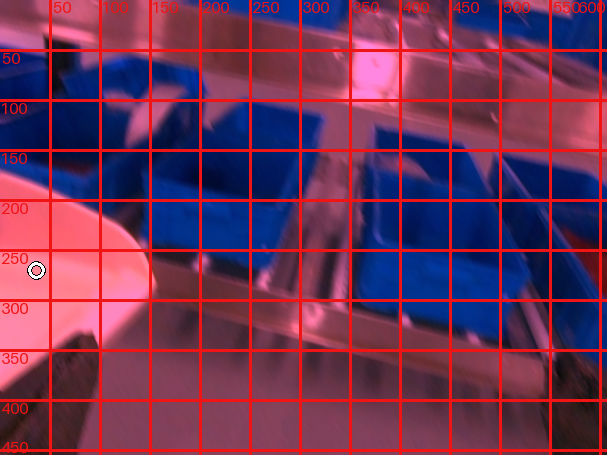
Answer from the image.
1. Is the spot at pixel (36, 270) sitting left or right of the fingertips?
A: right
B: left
B
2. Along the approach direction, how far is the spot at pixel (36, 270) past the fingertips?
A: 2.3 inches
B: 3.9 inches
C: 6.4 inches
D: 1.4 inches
C
